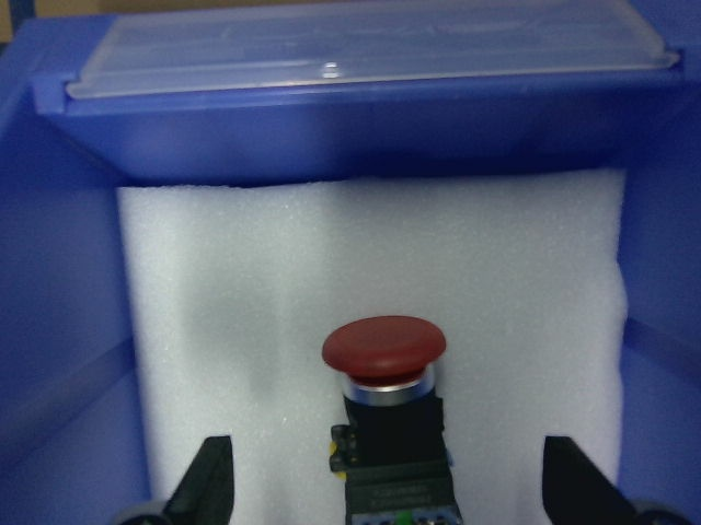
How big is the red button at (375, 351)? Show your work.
Physical span ≈ 3.6 cm
Edge pixels: (323, 351), (444, 351)
Apparent span = 444 - 323 = 121 px
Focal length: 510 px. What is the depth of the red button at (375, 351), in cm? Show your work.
Distance = focal length × physical span / apparent span = 510 × 3.6 / 121 = 15.2 cm
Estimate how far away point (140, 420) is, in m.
0.183
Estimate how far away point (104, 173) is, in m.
0.162
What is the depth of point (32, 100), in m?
0.131
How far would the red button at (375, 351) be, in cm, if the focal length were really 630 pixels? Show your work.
Distance = focal length × physical span / apparent span = 630 × 3.6 / 121 = 18.7 cm
